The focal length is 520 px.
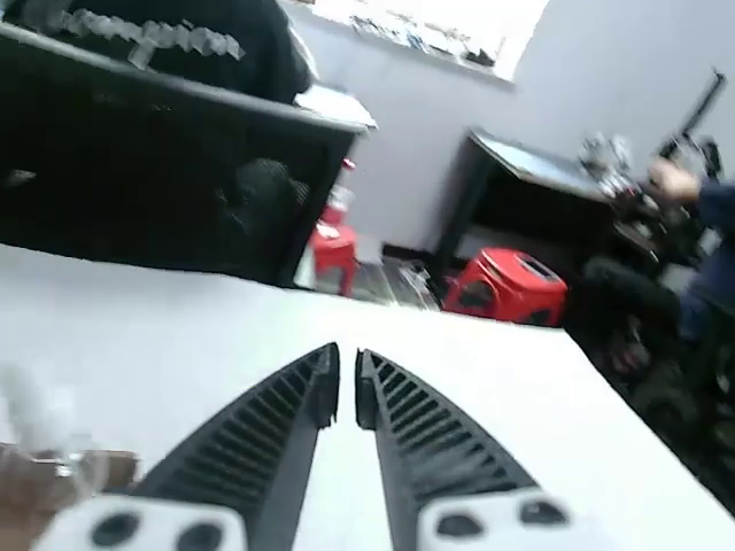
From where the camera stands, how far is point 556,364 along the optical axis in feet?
1.895

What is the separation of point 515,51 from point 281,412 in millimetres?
2259

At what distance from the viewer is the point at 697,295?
1.388 m

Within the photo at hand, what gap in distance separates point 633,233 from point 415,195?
886mm

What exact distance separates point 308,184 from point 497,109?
5.837 feet

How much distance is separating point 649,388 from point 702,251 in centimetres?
45.4

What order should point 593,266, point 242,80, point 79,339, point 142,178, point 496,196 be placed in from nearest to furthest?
point 79,339 < point 142,178 < point 242,80 < point 593,266 < point 496,196

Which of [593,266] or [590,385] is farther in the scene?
[593,266]

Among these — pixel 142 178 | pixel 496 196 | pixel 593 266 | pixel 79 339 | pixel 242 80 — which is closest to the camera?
pixel 79 339

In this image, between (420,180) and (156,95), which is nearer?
(156,95)

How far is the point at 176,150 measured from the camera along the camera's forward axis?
1.672 ft

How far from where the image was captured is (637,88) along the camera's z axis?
2218 mm

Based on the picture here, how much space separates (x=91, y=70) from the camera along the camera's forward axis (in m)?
0.435

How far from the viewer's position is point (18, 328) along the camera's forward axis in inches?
15.55

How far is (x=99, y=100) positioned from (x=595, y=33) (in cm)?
214.4

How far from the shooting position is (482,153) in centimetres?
212.2

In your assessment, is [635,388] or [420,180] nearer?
[635,388]

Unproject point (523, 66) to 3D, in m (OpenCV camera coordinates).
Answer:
(0.589, -0.850, 2.103)

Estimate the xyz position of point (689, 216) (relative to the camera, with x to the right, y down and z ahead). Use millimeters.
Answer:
(935, -178, 1559)

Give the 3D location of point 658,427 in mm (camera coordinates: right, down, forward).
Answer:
(868, 469, 1607)

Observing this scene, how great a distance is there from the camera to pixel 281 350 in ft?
1.515

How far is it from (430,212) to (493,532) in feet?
7.255

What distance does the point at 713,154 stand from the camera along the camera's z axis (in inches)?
58.70
